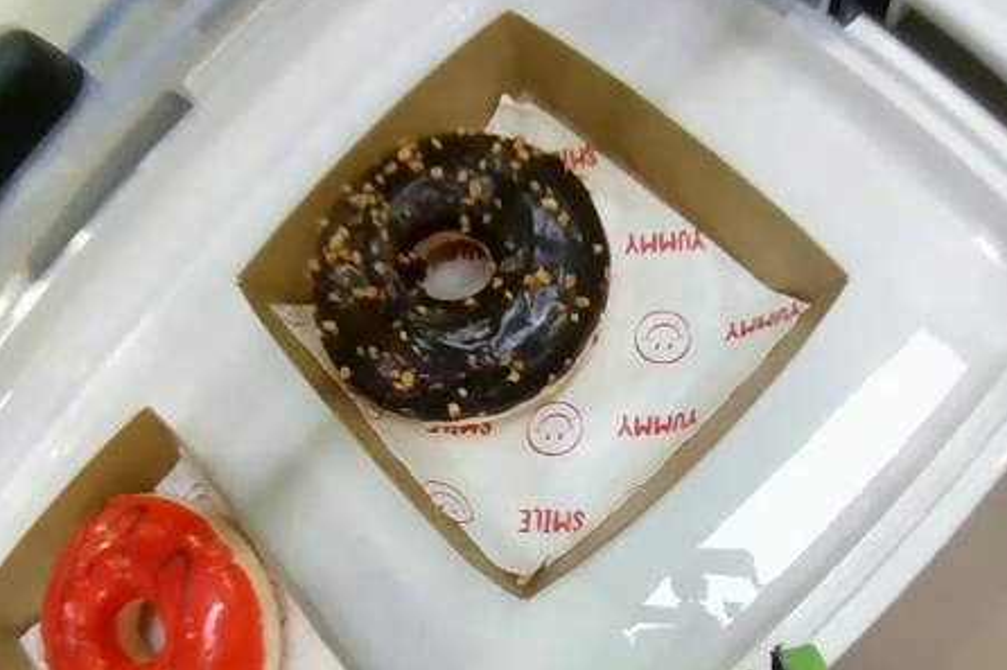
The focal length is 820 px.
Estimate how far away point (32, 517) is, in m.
0.295
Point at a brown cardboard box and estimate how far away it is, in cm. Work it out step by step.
Location: (513, 55)
Endpoints: (370, 131), (699, 459)
Apparent size = sqrt((699 - 370)**2 + (459 - 131)**2) = 465 px
Physical size ~ 14.6 cm
Depth = focal length * physical size / apparent size = 820 * 14.6 / 465 = 25.7 cm
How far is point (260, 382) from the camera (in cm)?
27.3
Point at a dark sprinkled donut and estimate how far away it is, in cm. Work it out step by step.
Location: (432, 359)
Endpoints: (316, 294), (609, 256)
Apparent size = sqrt((609 - 316)**2 + (294 - 256)**2) = 295 px
Physical size ~ 8.8 cm
Depth = focal length * physical size / apparent size = 820 * 8.8 / 295 = 24.5 cm
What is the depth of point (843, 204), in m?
0.233
